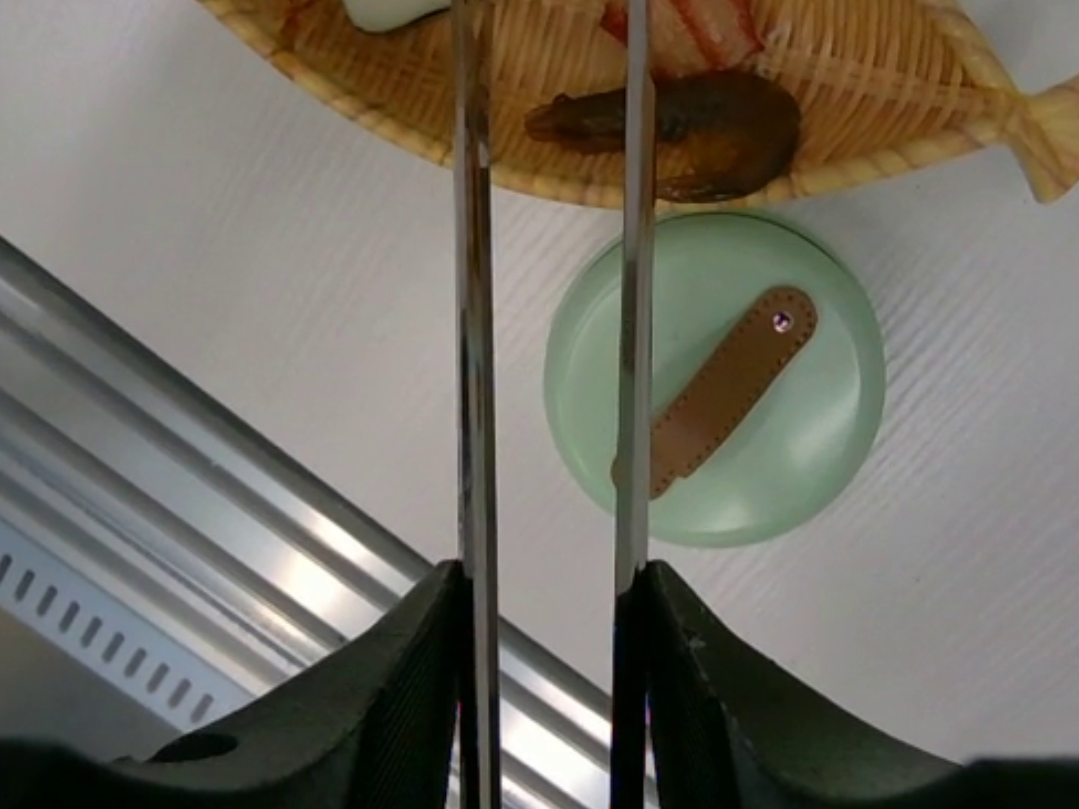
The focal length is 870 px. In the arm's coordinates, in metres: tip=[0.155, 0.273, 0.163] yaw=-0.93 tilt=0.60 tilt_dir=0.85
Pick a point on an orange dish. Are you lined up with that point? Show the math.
Orange dish: at (872, 49)
Going straight down, the gripper lands at: (614, 401)
Error right in the picture ≈ 0.066 m
Error up in the picture ≈ 0.100 m
Picture right, in the arm's axes = (cos(yaw), sin(yaw)) = (cos(-0.93), sin(-0.93)) = (0.598, -0.802)
Picture up, in the arm's axes = (-sin(yaw), cos(yaw)) = (0.802, 0.598)
Move = error right × picture right + error up × picture up = 0.066 × (0.598, -0.802) + 0.100 × (0.802, 0.598) = (0.120, 0.007) m
Goal = tip + move = (0.155, 0.273) + (0.120, 0.007) = (0.275, 0.280) m
Length of the move = √(0.120² + 0.007²) = 0.120 m
Lined up (within 0.02 m)? 0.120 ≥ 0.02, so no
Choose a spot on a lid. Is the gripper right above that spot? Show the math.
Lid: at (794, 449)
Going straight down, the gripper lands at: (614, 401)
Error right in the picture ≈ 0.055 m
Error up in the picture ≈ -0.013 m
Picture right, in the arm's axes = (cos(yaw), sin(yaw)) = (cos(-0.93), sin(-0.93)) = (0.598, -0.802)
Picture up, in the arm's axes = (-sin(yaw), cos(yaw)) = (0.802, 0.598)
Move = error right × picture right + error up × picture up = 0.055 × (0.598, -0.802) + (-0.013) × (0.802, 0.598) = (0.022, -0.052) m
Goal = tip + move = (0.155, 0.273) + (0.022, -0.052) = (0.177, 0.221) m
Length of the move = √(0.022² + (-0.052)²) = 0.056 m
Lined up (within 0.02 m)? 0.056 ≥ 0.02, so no
